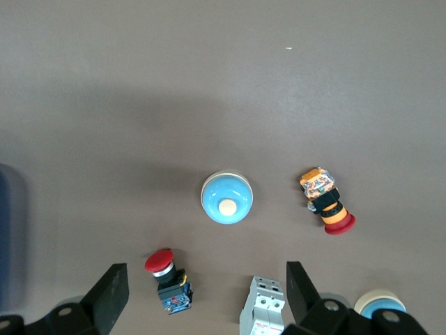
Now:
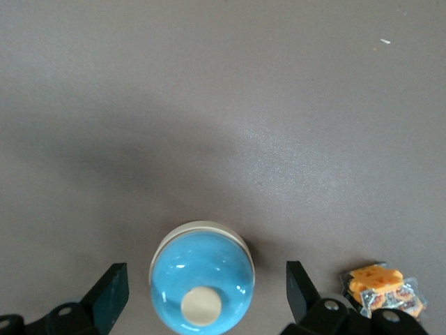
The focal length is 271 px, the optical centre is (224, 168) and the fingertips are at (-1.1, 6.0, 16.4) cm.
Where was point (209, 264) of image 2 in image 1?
[227, 189]
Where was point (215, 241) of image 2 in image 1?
[228, 178]
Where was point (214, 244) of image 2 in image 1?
[228, 180]
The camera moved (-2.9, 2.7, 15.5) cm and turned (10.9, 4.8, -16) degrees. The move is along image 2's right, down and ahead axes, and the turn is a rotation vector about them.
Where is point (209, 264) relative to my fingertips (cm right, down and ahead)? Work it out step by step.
Match in image 1: (227, 189)
Lens distortion: small
Without the rotation = (227, 189) rotated by (-10.9, -4.8, 16) degrees = (191, 239)
Shift in y = 239 - 264 = -25 px
Pixels from centre = 239 - 168 = 71 px
Depth = (focal length · move down - pixels from centre · move ahead) / shift = (271 · 2.7 - 71 · 15.5) / (-25) = (731.7 - 1100.5) / (-25) = -368.8 / (-25) = 14.8 cm
Right of the camera = (x - centre x) · depth / focal length = (209 - 224) · 14.8 / 271 = -0.8 cm
Down from the camera = (y - centre y) · depth / focal length = (264 - 168) · 14.8 / 271 = 5.2 cm
Offset = (right, down, depth) - fingertips = (-0.8, 5.2, 14.8) - (-1.1, 6.0, 16.4) = (0.3, -0.8, -1.6) cm
Between the fingers? yes
